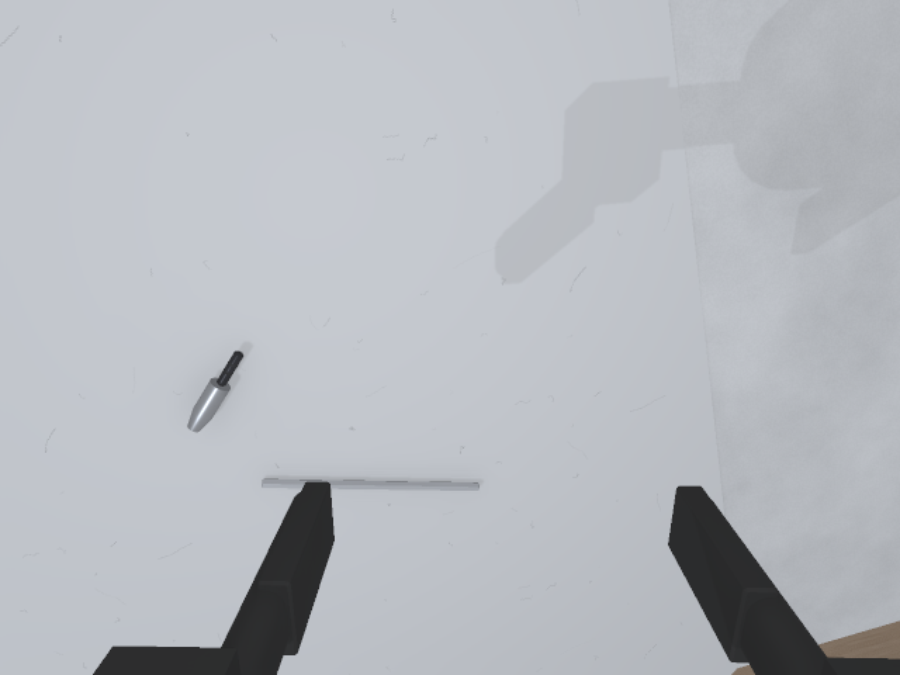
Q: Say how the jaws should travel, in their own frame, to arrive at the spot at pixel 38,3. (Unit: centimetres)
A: left: 12.7, up: 11.9, forward: 6.4
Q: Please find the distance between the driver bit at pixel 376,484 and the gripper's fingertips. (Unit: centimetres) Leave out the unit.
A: 10.0
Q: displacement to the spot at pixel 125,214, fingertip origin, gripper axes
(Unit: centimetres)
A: left: 11.6, up: 6.1, forward: 6.8
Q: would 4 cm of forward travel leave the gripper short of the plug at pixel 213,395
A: Yes
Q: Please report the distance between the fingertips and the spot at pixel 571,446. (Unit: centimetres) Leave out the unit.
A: 10.6
